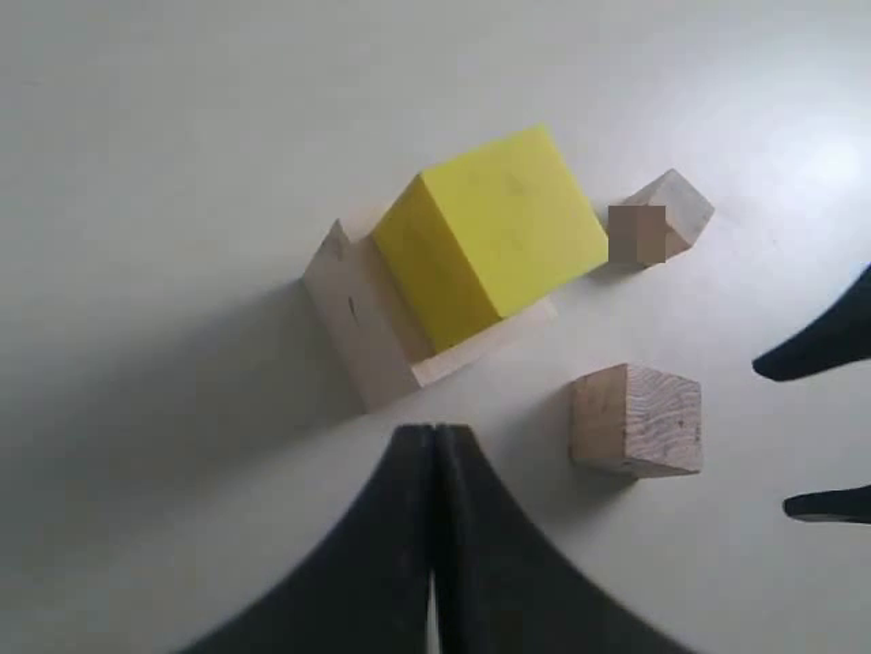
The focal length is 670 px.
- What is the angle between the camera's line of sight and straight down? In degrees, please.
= 27
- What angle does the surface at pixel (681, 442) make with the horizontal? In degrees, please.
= 0
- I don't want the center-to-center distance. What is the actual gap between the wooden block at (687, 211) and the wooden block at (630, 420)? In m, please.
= 0.087
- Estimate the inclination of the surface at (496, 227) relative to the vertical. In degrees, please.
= 90
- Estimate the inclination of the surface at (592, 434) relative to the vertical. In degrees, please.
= 2
